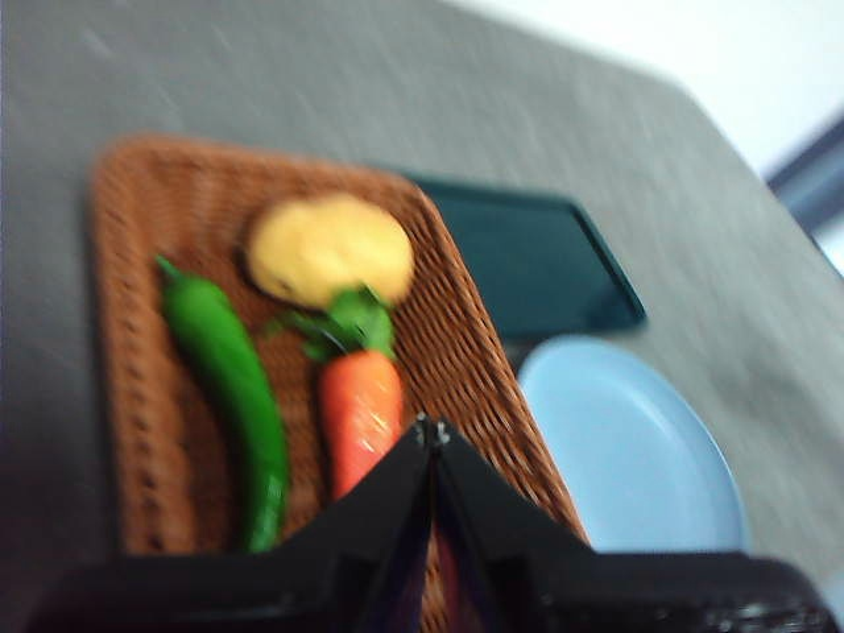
Would the green chili pepper at (236, 383) be on the left or right hand side of a person facing the camera head-on?
right
Reading the picture upward from its lower edge, which comes last, the carrot at (360, 413) or the potato at (330, 247)?
the potato
Should a planner that only sees the right half of the picture be able to grasp the green chili pepper at (236, 383)?
no
If the camera image were mistakenly flipped horizontally, would the potato at (330, 247) appear to the left or right of the gripper?
right
